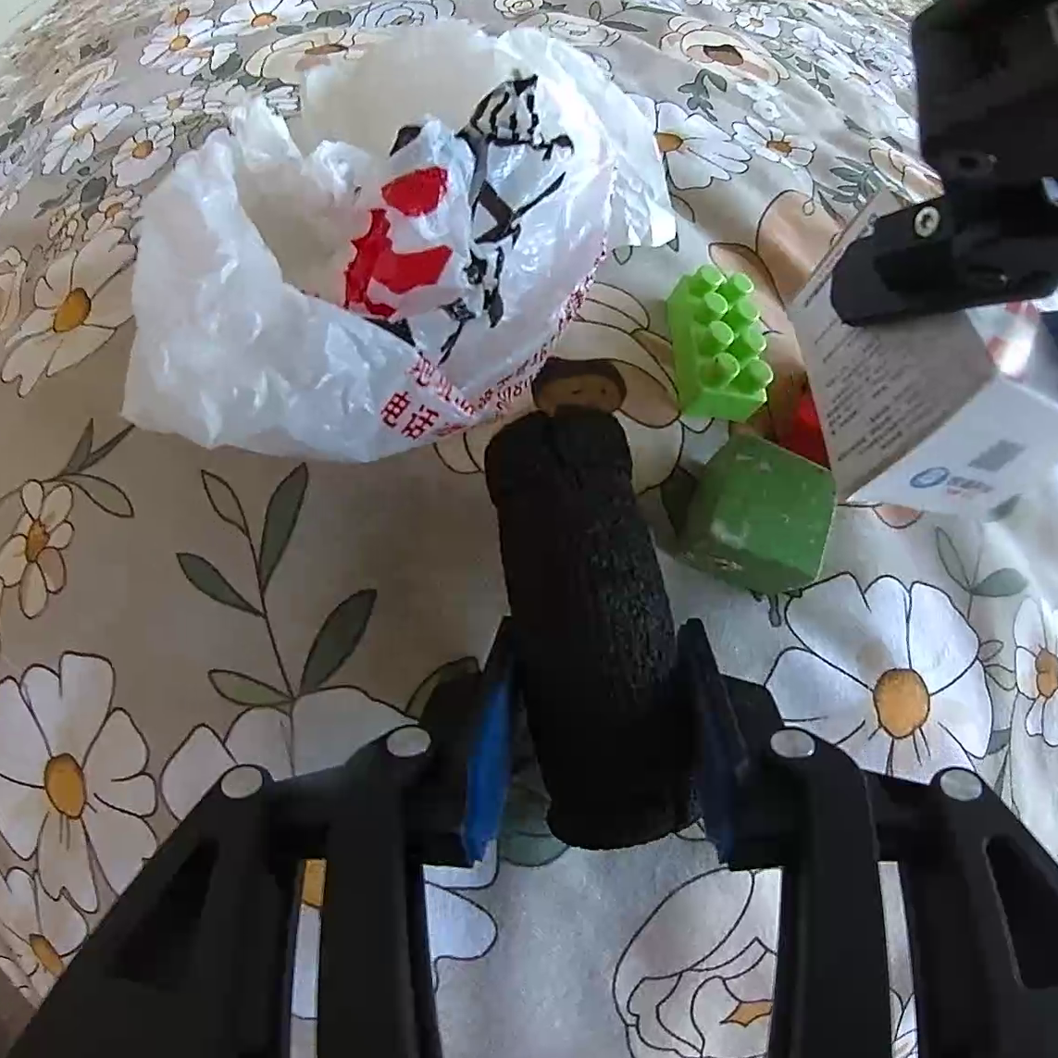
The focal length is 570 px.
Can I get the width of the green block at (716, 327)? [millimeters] about 27mm
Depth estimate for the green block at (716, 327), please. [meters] about 0.150m
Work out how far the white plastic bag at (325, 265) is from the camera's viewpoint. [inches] about 3.8in
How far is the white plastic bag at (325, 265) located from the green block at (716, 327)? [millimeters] about 102mm
